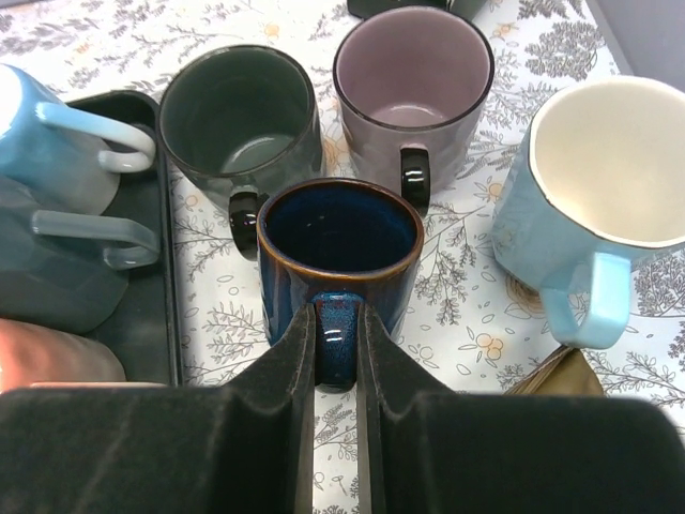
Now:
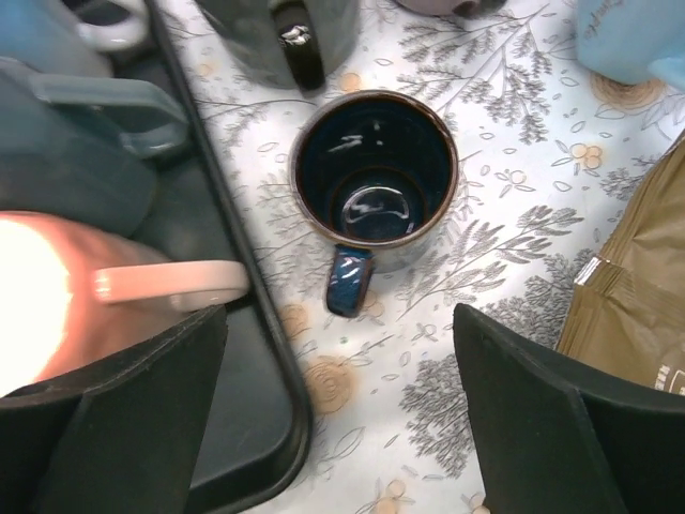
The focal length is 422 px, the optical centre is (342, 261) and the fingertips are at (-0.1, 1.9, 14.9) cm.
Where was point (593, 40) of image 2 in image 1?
[501, 254]
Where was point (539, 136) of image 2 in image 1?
[453, 320]
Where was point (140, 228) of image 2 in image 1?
[101, 325]
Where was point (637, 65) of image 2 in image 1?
[533, 285]
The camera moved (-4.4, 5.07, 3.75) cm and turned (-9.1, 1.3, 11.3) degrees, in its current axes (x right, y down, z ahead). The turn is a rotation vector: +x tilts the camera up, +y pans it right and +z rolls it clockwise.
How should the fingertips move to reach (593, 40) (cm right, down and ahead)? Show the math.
Same point in image 1: (501, 254)
Lens distortion: small
Without the rotation = (501, 254) rotated by (9.1, -1.3, -11.3) degrees = (482, 156)
Disparity in y = 156 − 40 = 116 px
Pixels from centre = 156 − 261 = -105 px
Depth = (focal length × move down − pixels from centre × move ahead) ÷ disparity = (422 × 5.07 − (-105) × 3.75) ÷ 116 = (2139.54 − (-393.75)) ÷ 116 = 2533.29 ÷ 116 = 21.8 cm
Right of the camera ≈ 13.1 cm
Down from the camera ≈ -11.6 cm
From the fingertips = (right, down, depth) − fingertips = (13.1, -11.6, 21.8) − (-0.1, 1.9, 14.9) = (13.2, -13.5, 6.9) cm
Between the fingers? no
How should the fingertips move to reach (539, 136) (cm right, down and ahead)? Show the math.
Same point in image 1: (453, 320)
Lens distortion: small
Without the rotation = (453, 320) rotated by (9.1, -1.3, -11.3) degrees = (445, 231)
Disparity in y = 231 − 136 = 95 px
Pixels from centre = 231 − 261 = -30 px
Depth = (focal length × move down − pixels from centre × move ahead) ÷ disparity = (422 × 5.07 − (-30) × 3.75) ÷ 95 = (2139.54 − (-112.5)) ÷ 95 = 2252.04 ÷ 95 = 23.7 cm
Right of the camera ≈ 11.2 cm
Down from the camera ≈ -7.1 cm
From the fingertips = (right, down, depth) − fingertips = (11.2, -7.1, 23.7) − (-0.1, 1.9, 14.9) = (11.3, -9.0, 8.8) cm
Between the fingers? no
